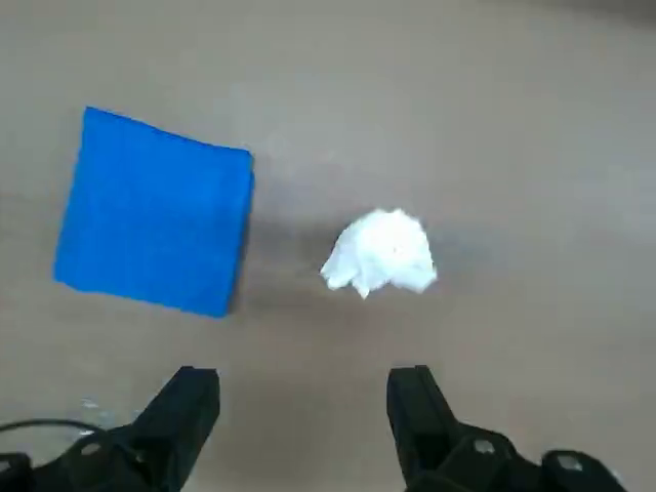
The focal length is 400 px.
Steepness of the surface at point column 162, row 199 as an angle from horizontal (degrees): 5
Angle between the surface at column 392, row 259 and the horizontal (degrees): 16
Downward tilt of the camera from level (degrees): 81
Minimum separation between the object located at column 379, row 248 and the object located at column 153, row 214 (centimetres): 9.1
